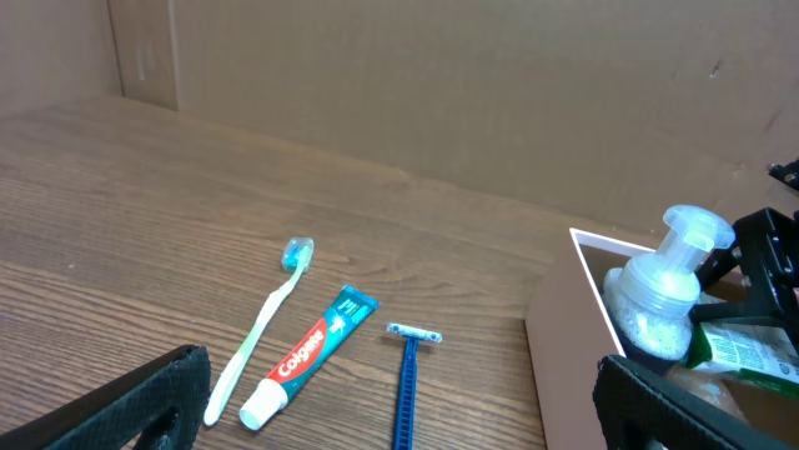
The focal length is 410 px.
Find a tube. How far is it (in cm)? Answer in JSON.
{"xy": [279, 388], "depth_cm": 24.7}
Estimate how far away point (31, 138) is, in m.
0.48
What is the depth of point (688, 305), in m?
0.24
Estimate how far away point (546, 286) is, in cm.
34.6
